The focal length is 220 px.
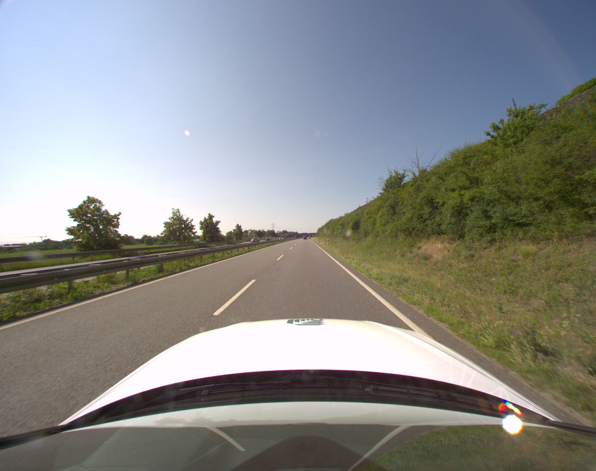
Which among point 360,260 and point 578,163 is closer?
point 578,163

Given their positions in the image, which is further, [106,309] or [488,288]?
[488,288]

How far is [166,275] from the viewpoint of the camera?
365 inches

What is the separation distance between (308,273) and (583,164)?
8.33 meters

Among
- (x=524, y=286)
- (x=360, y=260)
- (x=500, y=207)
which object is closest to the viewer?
(x=524, y=286)

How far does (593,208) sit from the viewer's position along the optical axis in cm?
579

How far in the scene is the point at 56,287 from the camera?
244 inches

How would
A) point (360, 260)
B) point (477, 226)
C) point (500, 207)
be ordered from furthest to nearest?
point (360, 260), point (477, 226), point (500, 207)

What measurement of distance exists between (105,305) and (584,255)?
1128 cm

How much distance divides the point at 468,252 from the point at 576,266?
3.29 m

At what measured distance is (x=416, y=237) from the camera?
1328 cm

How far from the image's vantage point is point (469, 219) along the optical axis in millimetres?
9024

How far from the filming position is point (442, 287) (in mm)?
6264

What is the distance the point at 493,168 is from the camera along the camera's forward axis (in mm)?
8482

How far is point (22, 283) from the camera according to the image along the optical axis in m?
5.04

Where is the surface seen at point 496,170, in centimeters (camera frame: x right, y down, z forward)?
(767, -248, 881)

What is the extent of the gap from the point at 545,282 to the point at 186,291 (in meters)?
9.02

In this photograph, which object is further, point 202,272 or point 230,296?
point 202,272

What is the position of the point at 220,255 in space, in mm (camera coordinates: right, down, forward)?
(-6644, 1723, 18104)

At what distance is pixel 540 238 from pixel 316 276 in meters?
6.78

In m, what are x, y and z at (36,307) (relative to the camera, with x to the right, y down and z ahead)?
(-6.50, 1.77, 5.47)

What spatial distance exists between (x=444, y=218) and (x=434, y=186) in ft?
7.29

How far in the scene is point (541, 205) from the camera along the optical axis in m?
6.83
